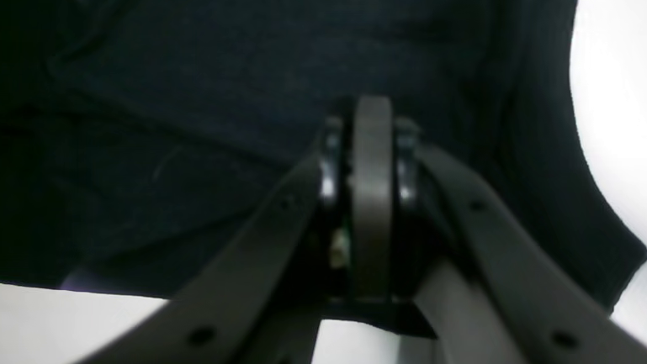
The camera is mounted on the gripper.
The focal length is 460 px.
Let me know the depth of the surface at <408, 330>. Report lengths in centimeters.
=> 19.0 cm
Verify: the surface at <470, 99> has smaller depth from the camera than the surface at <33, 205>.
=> yep
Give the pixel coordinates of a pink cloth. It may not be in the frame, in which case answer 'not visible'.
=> not visible
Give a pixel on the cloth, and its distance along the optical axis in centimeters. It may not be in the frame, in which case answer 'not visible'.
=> <246, 39>, 21.1 cm
